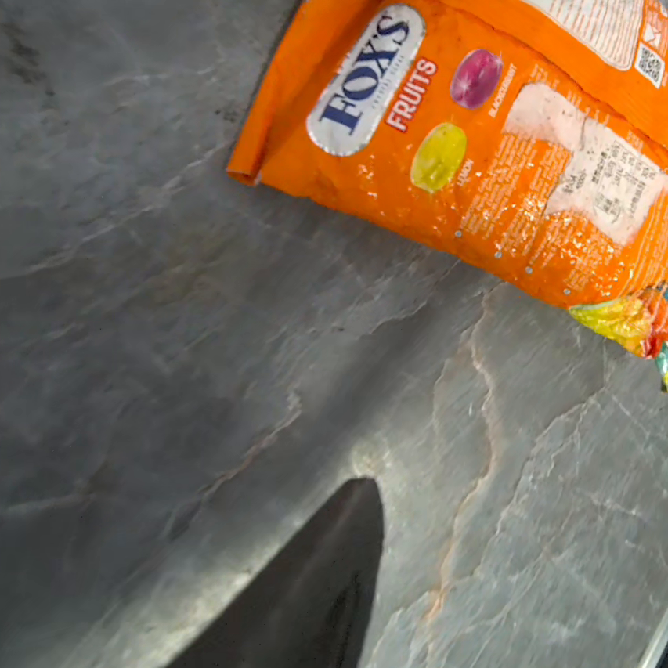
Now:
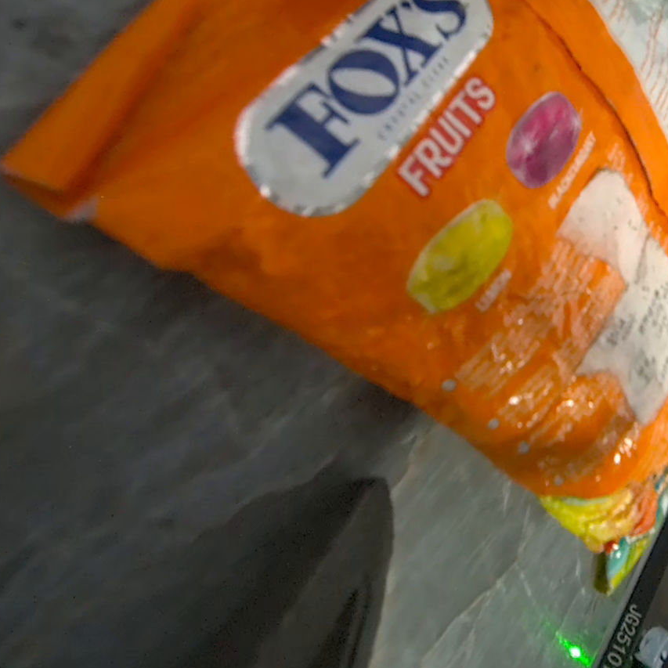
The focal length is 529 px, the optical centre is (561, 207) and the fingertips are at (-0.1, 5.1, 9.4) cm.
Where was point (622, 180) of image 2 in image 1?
[547, 86]
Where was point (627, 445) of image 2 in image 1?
[613, 262]
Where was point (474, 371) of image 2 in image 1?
[469, 222]
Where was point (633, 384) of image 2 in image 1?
[600, 217]
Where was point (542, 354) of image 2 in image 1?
[512, 205]
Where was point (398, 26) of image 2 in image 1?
[372, 48]
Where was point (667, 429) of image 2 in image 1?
[655, 251]
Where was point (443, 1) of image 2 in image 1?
[394, 25]
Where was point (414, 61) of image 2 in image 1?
[384, 63]
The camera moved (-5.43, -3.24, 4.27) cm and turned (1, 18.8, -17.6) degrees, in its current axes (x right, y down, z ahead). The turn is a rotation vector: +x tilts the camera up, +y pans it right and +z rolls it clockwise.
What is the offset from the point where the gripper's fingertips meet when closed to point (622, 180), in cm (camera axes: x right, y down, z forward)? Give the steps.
Match in image 1: (547, 86)
Lens distortion: small
Without the rotation = (547, 86) rotated by (-1, -18.8, 17.6) degrees = (408, 64)
Parallax in x = 408 - 622 = -214 px
Pixels from centre = 408 - 561 = -153 px
Depth = (focal length × move right - pixels from centre × move ahead) / parallax = (529 × (-5.43) - (-153) × 4.27) / (-214) = (-2872.47 - (-653.31)) / (-214) = -2219.16 / (-214) = 10.4 cm
Right of the camera = (x - centre x) × depth / focal length = (622 - 561) × 10.4 / 529 = 1.2 cm
Down from the camera = (y - centre y) × depth / focal length = (180 - 207) × 10.4 / 529 = -0.5 cm
Offset = (right, down, depth) - fingertips = (1.2, -0.5, 10.4) - (-0.1, 5.1, 9.4) = (1.3, -5.6, 1.0) cm
Would the fingertips close on that exact spot? no
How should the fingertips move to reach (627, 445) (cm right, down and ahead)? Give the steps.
Match in image 1: (613, 262)
Lens distortion: small
Without the rotation = (613, 262) rotated by (-1, -18.8, 17.6) degrees = (418, 259)
Parallax in x = 418 - 627 = -209 px
Pixels from centre = 418 - 561 = -143 px
Depth = (focal length × move right - pixels from centre × move ahead) / parallax = (529 × (-5.43) - (-143) × 4.27) / (-209) = (-2872.47 - (-610.61)) / (-209) = -2261.86 / (-209) = 10.8 cm
Right of the camera ≈ 1.3 cm
Down from the camera ≈ 4.6 cm
Offset = (right, down, depth) - fingertips = (1.3, 4.6, 10.8) - (-0.1, 5.1, 9.4) = (1.4, -0.5, 1.4) cm
Would the fingertips close on that exact spot? maybe
